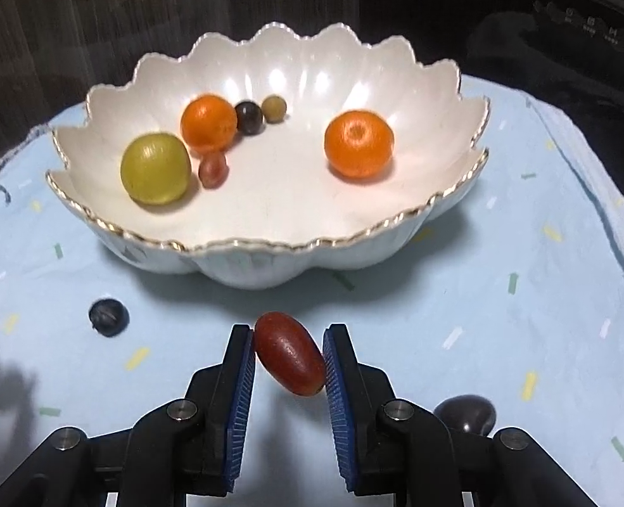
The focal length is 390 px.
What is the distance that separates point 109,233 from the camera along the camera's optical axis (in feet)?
0.475

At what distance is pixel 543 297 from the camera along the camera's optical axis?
0.636 feet

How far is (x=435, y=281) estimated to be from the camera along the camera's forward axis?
0.208 m

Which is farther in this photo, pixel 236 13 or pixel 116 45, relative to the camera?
pixel 236 13

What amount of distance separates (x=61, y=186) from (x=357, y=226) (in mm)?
169

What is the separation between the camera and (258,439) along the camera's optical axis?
154mm

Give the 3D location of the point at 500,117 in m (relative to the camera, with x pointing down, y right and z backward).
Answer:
(-0.123, 0.177, -0.316)

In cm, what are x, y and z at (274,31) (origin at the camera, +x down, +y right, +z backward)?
(-20.7, -3.3, -32.2)

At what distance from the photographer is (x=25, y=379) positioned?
165 mm

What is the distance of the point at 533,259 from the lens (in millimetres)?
213

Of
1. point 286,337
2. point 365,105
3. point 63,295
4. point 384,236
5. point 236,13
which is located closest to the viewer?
point 286,337

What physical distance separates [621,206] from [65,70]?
0.646 metres

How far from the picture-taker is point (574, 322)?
18.0 cm

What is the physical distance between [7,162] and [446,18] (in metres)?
0.563

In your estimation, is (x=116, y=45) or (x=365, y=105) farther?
(x=116, y=45)

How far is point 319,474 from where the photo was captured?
14.3cm

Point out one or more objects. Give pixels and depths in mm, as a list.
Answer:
- red oval fruit [289,362]: 108 mm
- scalloped bowl [283,257]: 146 mm

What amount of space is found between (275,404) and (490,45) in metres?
0.479
